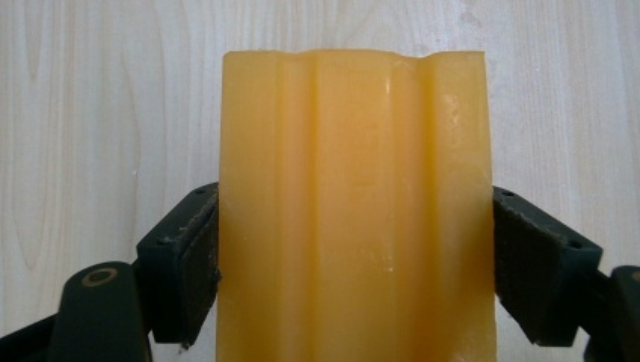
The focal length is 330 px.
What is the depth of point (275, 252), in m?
0.07
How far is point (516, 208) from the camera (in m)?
0.08
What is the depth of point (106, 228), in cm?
16.7
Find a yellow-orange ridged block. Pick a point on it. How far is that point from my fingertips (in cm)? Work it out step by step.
Where the fingertips would meet: pixel (348, 202), depth ≈ 11.4 cm
Yellow-orange ridged block: pixel (356, 220), depth ≈ 7.3 cm
Ahead = object depth - fingertip depth = 7.3 - 11.4 = -4.1 cm
Right of the fingertips ≈ -0.1 cm
Down from the fingertips ≈ 0.1 cm
Distance = sqrt(ahead^2 + right^2 + down^2) = sqrt((-4.1)^2 + (-0.1)^2 + 0.1^2) = 4.1 cm
